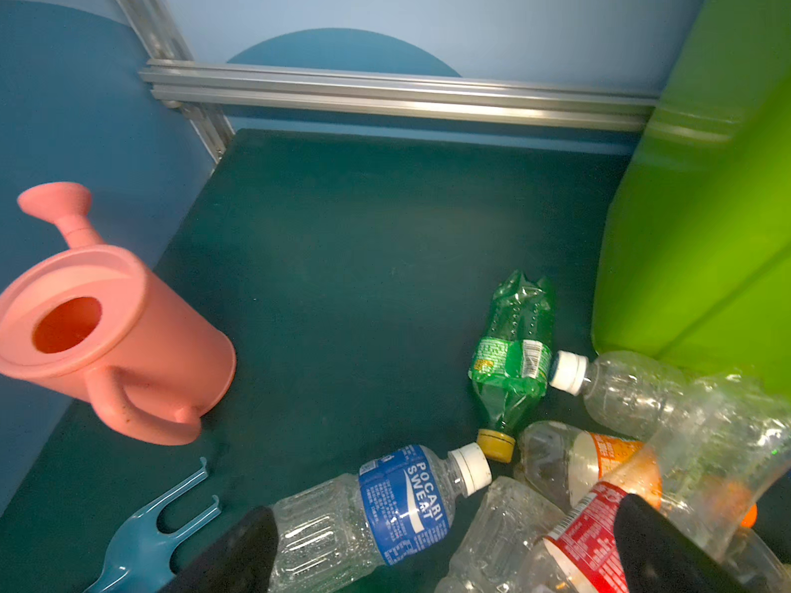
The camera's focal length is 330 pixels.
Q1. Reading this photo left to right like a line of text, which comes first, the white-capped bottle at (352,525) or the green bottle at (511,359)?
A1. The white-capped bottle

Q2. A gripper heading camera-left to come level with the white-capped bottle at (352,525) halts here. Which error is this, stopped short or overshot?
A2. Stopped short

